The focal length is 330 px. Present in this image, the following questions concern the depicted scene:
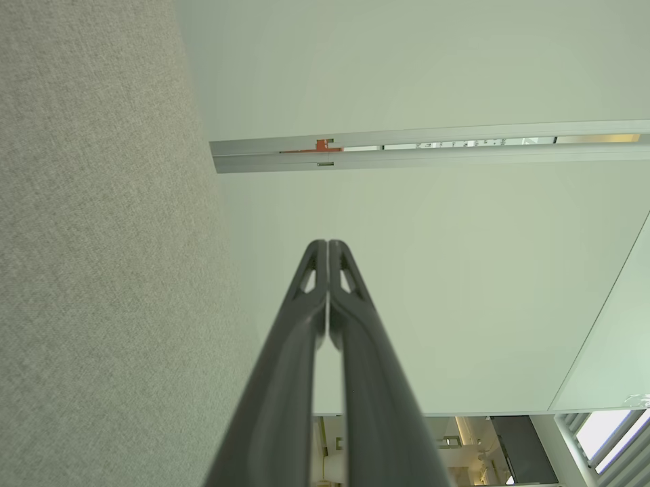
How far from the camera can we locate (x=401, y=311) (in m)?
0.927

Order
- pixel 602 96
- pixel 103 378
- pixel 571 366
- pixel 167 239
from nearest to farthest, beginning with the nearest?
pixel 103 378, pixel 167 239, pixel 602 96, pixel 571 366

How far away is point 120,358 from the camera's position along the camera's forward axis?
0.204m

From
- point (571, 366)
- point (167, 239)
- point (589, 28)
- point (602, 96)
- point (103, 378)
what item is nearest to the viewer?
point (103, 378)

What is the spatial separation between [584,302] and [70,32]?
112.6 centimetres

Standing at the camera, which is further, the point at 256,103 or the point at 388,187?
the point at 388,187

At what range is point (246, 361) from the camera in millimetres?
465

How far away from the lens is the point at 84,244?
0.176 metres

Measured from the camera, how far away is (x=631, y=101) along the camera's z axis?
61.5 cm

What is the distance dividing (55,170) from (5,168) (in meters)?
0.025

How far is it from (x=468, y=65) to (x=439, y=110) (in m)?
0.091

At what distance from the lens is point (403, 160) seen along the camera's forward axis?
70.0 cm

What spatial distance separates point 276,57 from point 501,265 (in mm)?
706

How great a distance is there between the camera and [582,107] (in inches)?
24.67

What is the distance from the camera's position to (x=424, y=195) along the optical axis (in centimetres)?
73.9

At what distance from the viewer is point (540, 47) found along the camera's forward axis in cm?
57.3

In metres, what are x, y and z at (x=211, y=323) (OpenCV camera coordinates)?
(-0.119, 0.084, 0.347)

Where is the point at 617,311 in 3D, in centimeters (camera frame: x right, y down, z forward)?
(79.8, 18.6, 89.9)

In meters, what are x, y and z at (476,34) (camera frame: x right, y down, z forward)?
(0.267, -0.370, 0.569)

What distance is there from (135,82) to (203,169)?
0.403 feet

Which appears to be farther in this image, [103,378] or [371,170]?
[371,170]

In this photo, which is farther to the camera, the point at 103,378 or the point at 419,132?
the point at 419,132

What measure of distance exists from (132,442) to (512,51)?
76.0 cm
